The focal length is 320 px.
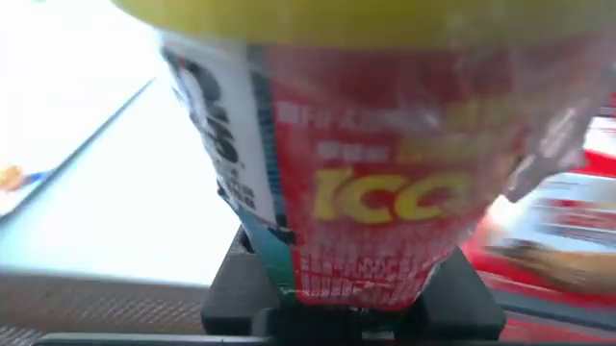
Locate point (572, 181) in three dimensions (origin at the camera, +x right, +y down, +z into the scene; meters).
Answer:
(0.145, 0.004, 0.172)

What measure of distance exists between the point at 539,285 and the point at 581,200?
0.09m

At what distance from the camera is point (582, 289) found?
21.7cm

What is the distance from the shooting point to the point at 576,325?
226mm

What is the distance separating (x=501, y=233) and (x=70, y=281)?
400 mm

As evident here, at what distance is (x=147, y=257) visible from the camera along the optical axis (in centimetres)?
31.7

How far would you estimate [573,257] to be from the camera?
202 millimetres

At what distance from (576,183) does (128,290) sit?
376 mm

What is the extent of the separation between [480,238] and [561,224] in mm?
52

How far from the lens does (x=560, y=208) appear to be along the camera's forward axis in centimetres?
18.5

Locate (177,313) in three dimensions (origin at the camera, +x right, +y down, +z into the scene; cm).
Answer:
(-12.6, 13.4, 30.0)

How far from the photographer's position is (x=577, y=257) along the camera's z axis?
0.20m

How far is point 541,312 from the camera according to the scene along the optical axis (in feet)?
0.77

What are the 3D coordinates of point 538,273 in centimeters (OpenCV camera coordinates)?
(16.4, 7.1, 22.2)

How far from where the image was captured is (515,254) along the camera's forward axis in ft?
0.73

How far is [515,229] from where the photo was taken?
20.8cm

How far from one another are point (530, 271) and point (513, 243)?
1.15 inches
